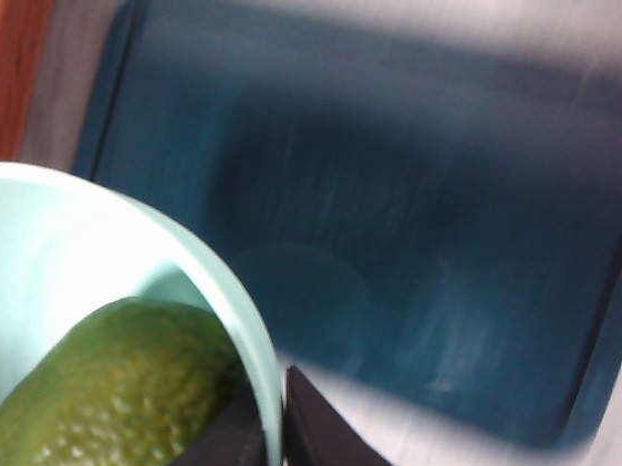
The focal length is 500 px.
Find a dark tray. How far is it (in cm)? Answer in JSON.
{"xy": [408, 198], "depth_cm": 22.3}
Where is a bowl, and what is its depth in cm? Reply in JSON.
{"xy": [26, 248], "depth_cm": 12.9}
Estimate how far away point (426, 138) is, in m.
0.22
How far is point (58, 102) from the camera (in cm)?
26.7
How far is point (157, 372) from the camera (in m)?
0.11
